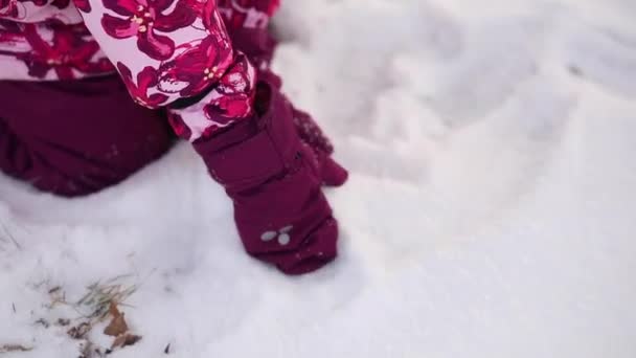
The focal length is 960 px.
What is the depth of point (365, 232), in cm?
87.9
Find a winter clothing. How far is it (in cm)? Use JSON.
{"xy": [276, 186], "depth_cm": 83.5}
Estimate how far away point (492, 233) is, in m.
0.858
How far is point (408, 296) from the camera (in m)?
0.827
